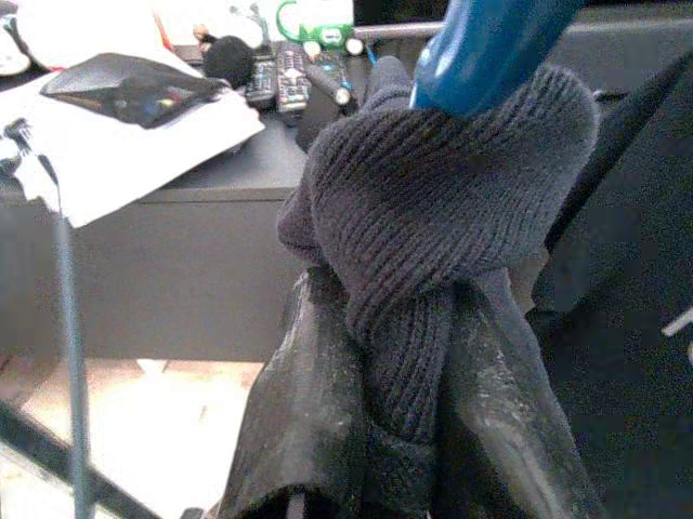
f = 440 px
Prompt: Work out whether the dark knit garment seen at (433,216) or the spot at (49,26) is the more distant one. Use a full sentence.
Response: Measured from the camera, the farther of the dark knit garment seen at (433,216) and the spot at (49,26) is the spot at (49,26).

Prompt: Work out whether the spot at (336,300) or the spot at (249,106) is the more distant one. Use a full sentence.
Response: Measured from the camera, the farther of the spot at (336,300) and the spot at (249,106) is the spot at (249,106).

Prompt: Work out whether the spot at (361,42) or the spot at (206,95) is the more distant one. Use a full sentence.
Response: Measured from the camera, the farther of the spot at (361,42) and the spot at (206,95) is the spot at (361,42).

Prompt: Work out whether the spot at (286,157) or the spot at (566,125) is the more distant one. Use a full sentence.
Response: Measured from the camera, the farther of the spot at (286,157) and the spot at (566,125) is the spot at (286,157).

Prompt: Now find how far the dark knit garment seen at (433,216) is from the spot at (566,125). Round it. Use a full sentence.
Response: The Euclidean distance from the spot at (566,125) to the dark knit garment seen at (433,216) measures 1 in.

